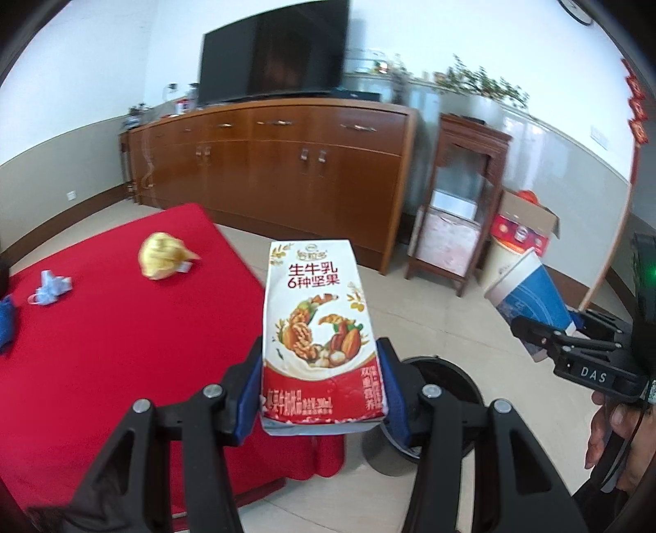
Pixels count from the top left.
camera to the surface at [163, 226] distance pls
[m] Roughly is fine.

0.44 meters.

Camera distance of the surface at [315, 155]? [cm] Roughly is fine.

Around 102 centimeters.

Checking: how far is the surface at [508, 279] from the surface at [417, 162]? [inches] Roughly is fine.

51 inches or so.

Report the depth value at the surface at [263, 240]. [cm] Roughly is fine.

It's roughly 137 centimeters from the lens.

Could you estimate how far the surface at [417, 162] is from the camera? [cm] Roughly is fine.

Looks like 120 centimeters.

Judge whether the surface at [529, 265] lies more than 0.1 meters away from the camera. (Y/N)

Y.

